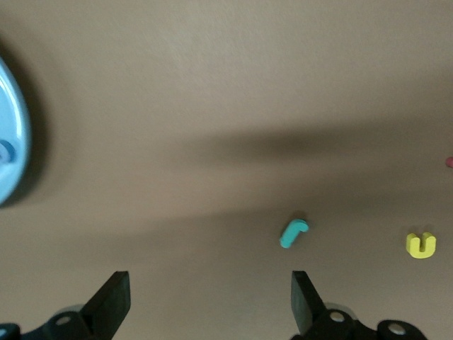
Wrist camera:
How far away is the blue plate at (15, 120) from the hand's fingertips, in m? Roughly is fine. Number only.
0.24
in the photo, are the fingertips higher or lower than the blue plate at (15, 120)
lower
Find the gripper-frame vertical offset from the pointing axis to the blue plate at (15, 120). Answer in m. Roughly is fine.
0.10 up
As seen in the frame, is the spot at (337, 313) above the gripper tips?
no
